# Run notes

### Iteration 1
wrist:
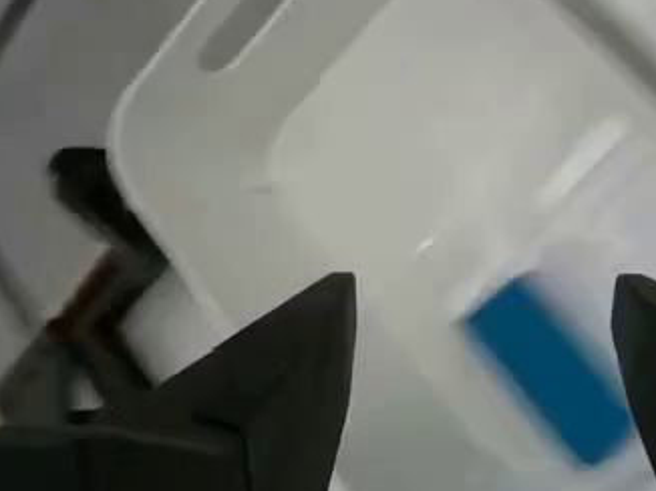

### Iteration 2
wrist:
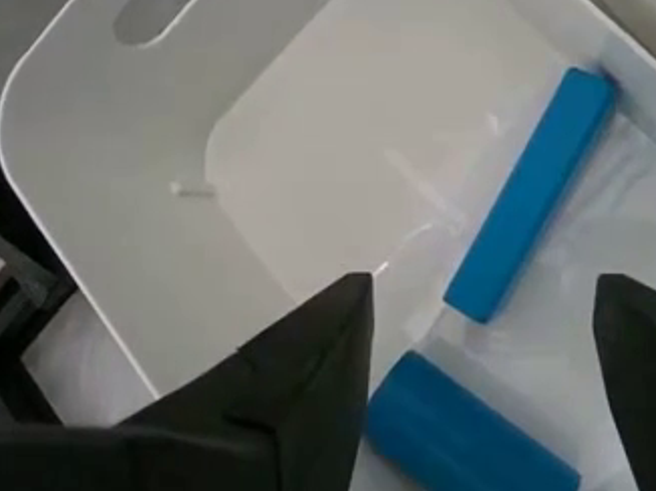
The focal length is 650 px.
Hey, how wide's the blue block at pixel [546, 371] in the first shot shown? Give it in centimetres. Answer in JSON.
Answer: {"estimate_cm": 2.6}
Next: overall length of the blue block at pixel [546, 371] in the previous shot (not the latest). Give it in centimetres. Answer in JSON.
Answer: {"estimate_cm": 6.5}
